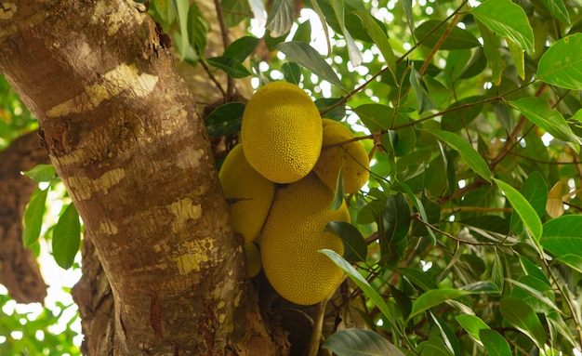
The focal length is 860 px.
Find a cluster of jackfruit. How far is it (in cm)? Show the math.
Location: (296, 193)
Edges: (283, 82), (297, 303)
Size in pixels = sqrt((297 - 283)^2 + (303 - 82)^2) = 221 px
Actual size: about 58.2 cm
Depth = focal length * actual size / size in pixels = 860 * 58.2 / 221 = 226.5 cm
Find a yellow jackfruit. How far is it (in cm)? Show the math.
Location: (302, 242)
Edges: (299, 303), (304, 178)
Size in pixels = sqrt((304 - 299)^2 + (303 - 178)^2) = 125 px
Actual size: about 33.0 cm
Depth = focal length * actual size / size in pixels = 860 * 33.0 / 125 = 227.0 cm
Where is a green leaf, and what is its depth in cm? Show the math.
Location: (362, 284)
Edges: (326, 249), (397, 329)
Size in pixels = sqrt((397 - 326)^2 + (329 - 249)^2) = 107 px
Actual size: about 23.4 cm
Depth = focal length * actual size / size in pixels = 860 * 23.4 / 107 = 188.1 cm
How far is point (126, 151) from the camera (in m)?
2.028
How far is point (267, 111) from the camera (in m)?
2.134
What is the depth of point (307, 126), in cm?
214.1
